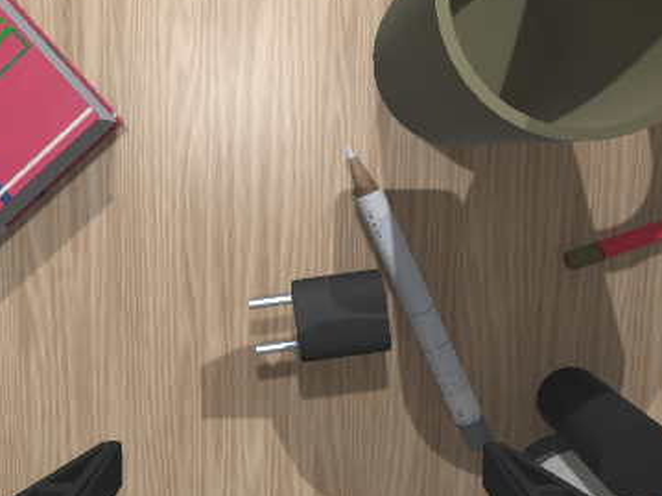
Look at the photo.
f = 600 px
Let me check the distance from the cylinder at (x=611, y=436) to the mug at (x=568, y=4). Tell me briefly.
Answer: I get 5.8 inches.
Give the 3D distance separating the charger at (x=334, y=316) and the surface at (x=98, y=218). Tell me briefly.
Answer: Around 4.1 inches.
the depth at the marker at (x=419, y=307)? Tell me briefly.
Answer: I'd say 9.6 inches.
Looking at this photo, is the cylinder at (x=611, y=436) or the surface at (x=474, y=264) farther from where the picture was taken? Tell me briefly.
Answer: I'd go with the surface at (x=474, y=264).
